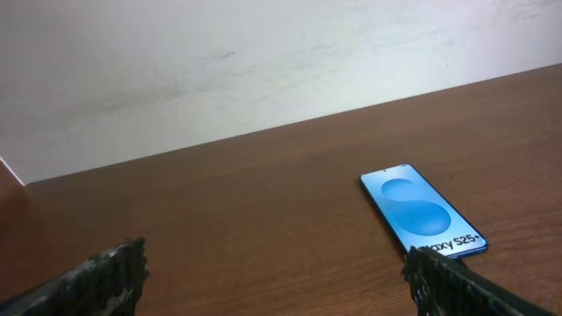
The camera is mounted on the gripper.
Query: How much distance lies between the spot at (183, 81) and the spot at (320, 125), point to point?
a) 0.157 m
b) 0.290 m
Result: b
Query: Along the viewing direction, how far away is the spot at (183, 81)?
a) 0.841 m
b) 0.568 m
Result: b
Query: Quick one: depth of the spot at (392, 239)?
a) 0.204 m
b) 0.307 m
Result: b
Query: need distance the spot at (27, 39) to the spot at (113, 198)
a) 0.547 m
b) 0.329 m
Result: b
